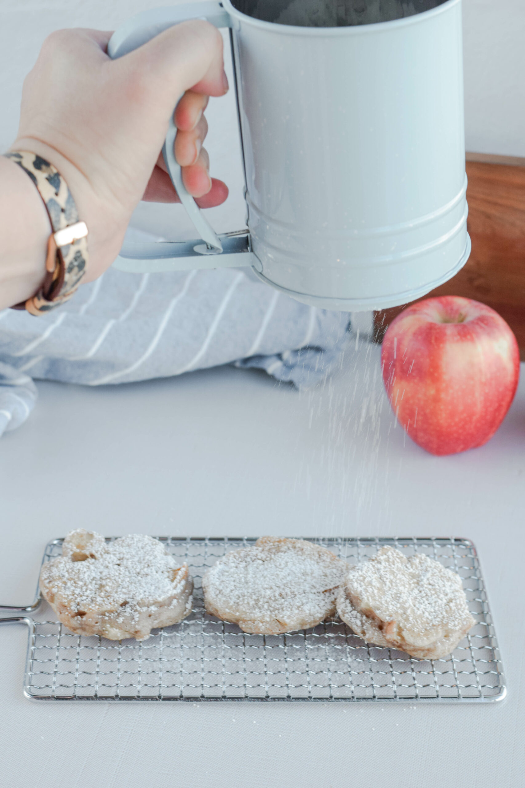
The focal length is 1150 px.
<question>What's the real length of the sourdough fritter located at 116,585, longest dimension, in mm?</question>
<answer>I'd put the sourdough fritter located at 116,585 at 76 mm.</answer>
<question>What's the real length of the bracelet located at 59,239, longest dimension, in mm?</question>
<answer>I'd put the bracelet located at 59,239 at 58 mm.</answer>
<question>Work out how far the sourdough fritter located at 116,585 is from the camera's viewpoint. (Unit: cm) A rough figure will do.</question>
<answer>I'd estimate 58 cm.</answer>
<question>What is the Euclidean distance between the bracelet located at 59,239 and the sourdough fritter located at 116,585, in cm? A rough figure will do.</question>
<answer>20 cm</answer>
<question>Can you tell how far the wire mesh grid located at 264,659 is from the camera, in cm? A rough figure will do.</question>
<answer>56 cm or so.</answer>
